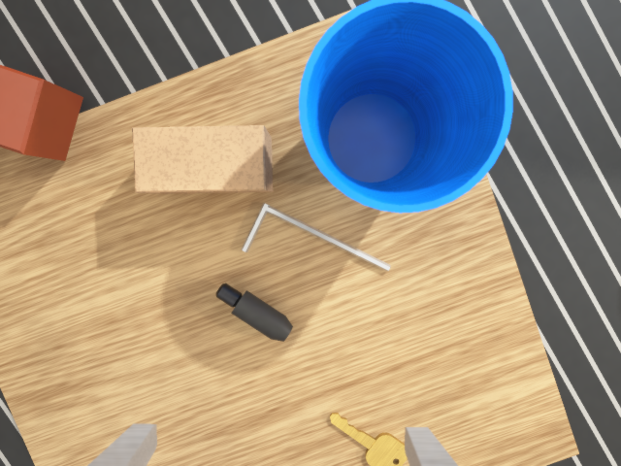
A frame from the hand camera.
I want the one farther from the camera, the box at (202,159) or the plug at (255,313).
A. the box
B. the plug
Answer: B
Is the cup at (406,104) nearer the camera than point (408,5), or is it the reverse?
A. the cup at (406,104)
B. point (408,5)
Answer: B
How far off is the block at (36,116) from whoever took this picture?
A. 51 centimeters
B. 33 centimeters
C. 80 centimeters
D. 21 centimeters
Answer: D
